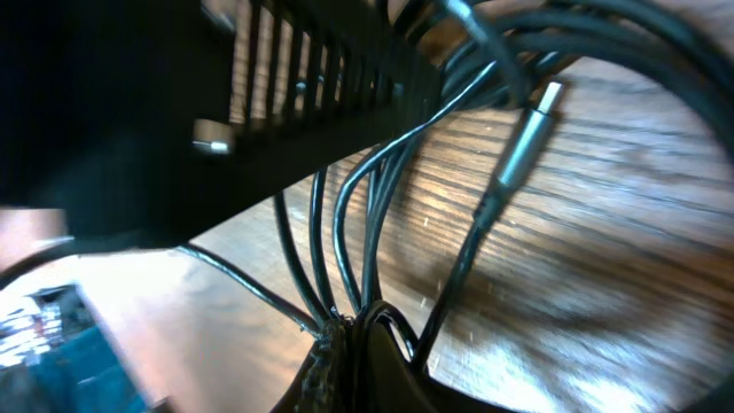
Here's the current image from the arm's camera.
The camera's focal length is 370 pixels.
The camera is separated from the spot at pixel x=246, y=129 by 70mm.
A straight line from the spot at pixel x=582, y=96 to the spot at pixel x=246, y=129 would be 80mm long.
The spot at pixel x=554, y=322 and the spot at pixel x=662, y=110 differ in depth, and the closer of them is the spot at pixel x=662, y=110.
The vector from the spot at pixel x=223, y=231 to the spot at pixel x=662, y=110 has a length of 220mm.
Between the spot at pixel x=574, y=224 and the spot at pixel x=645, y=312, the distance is 26mm.
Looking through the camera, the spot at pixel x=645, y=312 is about 90mm away.
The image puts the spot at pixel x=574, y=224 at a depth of 98mm.
